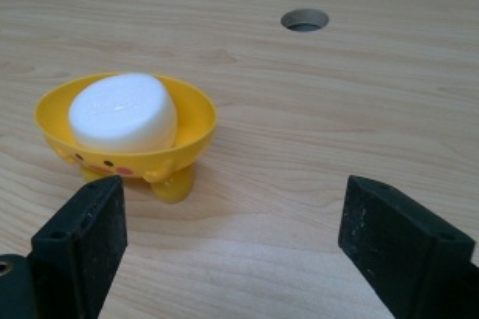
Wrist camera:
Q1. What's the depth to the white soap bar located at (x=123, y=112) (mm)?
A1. 200 mm

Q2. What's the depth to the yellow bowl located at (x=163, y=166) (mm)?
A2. 194 mm

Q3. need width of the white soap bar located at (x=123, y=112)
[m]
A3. 0.063 m

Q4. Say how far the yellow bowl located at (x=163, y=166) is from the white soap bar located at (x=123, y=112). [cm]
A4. 4.1 cm

